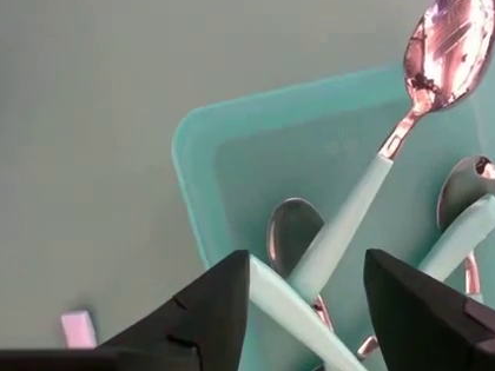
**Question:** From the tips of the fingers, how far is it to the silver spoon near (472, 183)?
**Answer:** About 161 mm

